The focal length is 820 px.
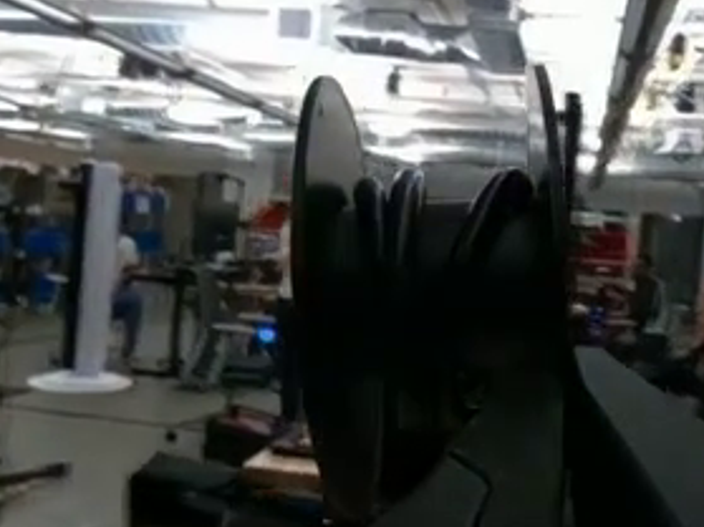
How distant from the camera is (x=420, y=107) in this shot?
6057mm

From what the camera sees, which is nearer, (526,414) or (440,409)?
(526,414)

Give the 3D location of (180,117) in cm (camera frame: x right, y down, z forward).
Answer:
(-124.2, -109.1, 633.7)

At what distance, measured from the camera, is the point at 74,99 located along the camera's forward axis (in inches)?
247.70

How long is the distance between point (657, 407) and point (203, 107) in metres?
6.461

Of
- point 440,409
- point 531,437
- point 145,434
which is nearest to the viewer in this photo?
point 531,437

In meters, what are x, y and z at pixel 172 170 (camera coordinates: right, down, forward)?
(-1.290, -0.694, 6.324)

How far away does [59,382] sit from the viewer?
12.293 feet

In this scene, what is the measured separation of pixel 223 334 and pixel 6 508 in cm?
213.5

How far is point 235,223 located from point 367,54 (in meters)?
1.580

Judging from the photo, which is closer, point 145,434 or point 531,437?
point 531,437

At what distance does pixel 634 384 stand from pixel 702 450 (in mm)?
18

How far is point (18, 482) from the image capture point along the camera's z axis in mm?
4439

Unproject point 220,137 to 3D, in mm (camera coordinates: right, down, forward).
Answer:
(-950, -945, 6330)

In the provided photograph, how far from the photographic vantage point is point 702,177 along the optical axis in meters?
5.516

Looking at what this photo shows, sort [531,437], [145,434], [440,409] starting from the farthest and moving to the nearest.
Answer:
1. [145,434]
2. [440,409]
3. [531,437]

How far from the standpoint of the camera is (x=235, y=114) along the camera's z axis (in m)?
6.316

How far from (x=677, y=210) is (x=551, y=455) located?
5944mm

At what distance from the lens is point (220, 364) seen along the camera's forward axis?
600.7 centimetres

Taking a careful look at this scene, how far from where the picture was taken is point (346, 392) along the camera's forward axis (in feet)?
0.392

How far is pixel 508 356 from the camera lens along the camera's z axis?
0.386ft

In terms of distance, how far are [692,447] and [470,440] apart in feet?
0.067
